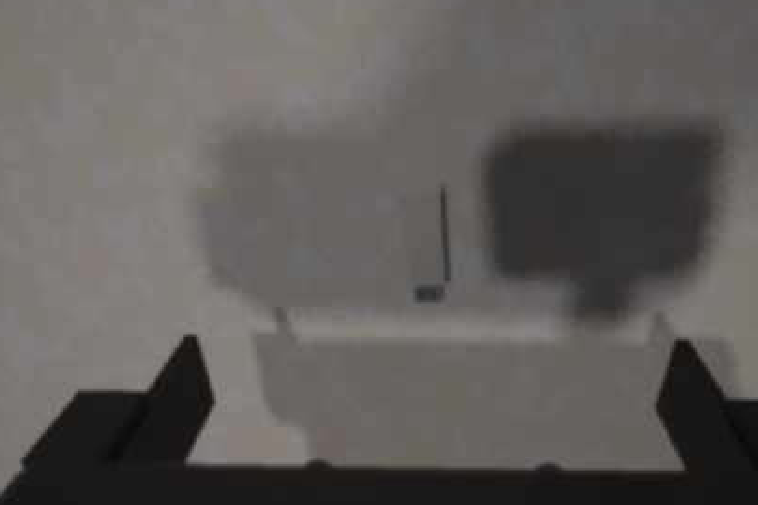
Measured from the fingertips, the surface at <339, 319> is 54 millimetres away.
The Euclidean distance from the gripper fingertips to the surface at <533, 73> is 78 millimetres.
